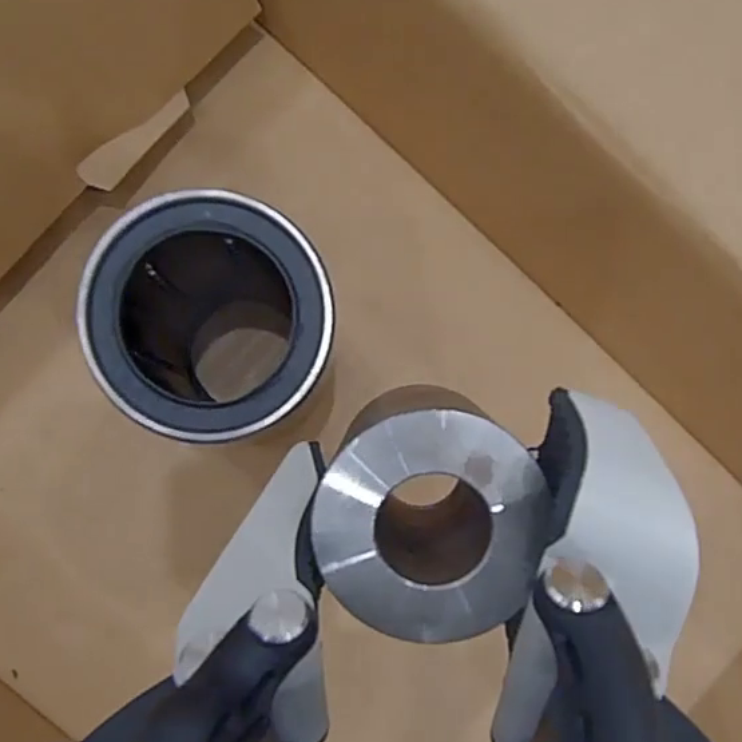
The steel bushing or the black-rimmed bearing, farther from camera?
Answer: black-rimmed bearing
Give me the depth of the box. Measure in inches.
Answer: 5.2
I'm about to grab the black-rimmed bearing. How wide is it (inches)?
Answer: 2.0
